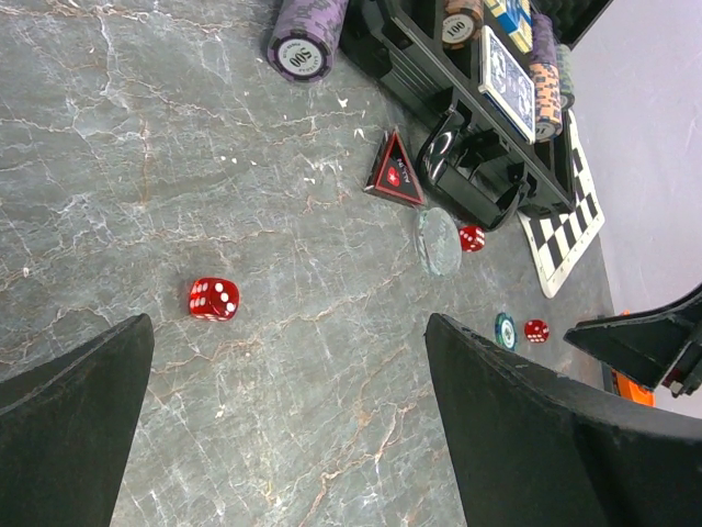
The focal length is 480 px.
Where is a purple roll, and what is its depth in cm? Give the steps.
Pixel: (308, 27)
Edge pixels: (274, 30), (337, 44)
Apparent size = √((337 - 274)² + (44 - 30)²) = 65 px
Real size ≈ 3.8 cm
Depth = focal length · real size / apparent size = 480 · 3.8 / 65 = 28.1 cm
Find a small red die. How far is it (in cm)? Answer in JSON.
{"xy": [470, 233], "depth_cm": 41.5}
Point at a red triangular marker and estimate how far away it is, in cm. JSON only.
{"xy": [392, 183], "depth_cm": 35.0}
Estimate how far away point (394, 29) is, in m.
0.31
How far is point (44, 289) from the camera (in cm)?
18.4
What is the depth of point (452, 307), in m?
0.39
